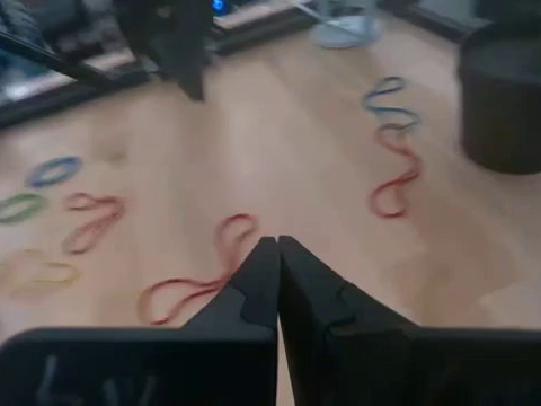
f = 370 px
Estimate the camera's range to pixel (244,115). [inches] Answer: Looks like 19.4in.
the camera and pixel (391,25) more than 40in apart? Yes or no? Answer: no
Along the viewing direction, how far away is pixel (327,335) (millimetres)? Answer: About 64mm from the camera.
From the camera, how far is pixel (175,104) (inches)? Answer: Maybe 21.6in.
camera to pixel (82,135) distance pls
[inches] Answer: Pixel (82,135) sits about 20.7in away.
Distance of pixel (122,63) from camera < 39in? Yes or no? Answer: yes
